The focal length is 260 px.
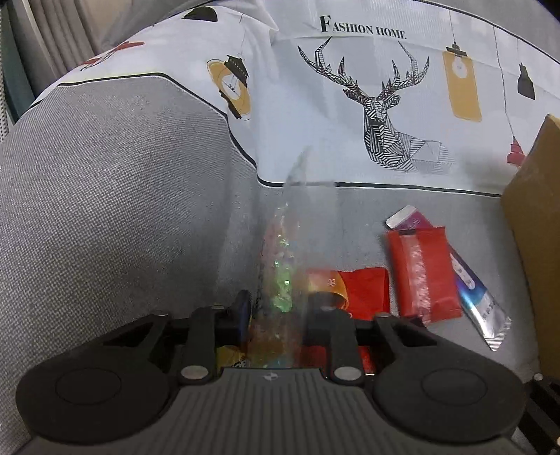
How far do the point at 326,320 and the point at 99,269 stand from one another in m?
0.087

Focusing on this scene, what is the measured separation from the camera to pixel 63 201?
7.9cm

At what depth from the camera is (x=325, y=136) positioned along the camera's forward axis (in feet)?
0.944

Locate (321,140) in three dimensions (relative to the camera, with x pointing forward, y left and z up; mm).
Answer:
(284, -56, 108)

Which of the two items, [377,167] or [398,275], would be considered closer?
[398,275]

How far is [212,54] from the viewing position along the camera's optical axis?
7.33 inches

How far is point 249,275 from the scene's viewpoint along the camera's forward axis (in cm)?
21.3

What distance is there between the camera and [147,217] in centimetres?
10.6

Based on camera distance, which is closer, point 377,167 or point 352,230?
point 352,230

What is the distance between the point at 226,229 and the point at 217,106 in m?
0.094

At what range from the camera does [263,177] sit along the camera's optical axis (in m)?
0.259

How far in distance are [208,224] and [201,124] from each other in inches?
2.57

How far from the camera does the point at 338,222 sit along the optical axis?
9.24 inches

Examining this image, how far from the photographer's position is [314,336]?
8.8 cm

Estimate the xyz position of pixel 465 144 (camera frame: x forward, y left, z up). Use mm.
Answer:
(269, -264, 124)

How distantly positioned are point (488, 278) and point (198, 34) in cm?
37.3

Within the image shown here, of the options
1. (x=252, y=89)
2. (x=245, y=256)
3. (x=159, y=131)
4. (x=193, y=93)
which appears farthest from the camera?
(x=252, y=89)

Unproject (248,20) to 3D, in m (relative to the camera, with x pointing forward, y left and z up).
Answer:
(0.259, 0.033, 0.287)

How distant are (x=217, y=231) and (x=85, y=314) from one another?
11.8cm

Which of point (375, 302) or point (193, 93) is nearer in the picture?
point (193, 93)

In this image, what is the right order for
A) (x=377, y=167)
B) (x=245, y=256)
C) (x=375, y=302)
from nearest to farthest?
(x=375, y=302), (x=245, y=256), (x=377, y=167)

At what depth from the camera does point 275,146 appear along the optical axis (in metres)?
0.276

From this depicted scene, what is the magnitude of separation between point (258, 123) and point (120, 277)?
22.5cm
